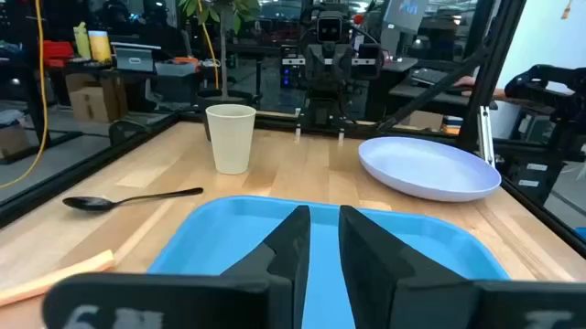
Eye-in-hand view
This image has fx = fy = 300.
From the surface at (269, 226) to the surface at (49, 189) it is 31.1 centimetres.
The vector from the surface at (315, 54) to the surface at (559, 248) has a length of 48.0 centimetres.
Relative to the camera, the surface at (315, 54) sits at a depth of 54.6 centimetres.
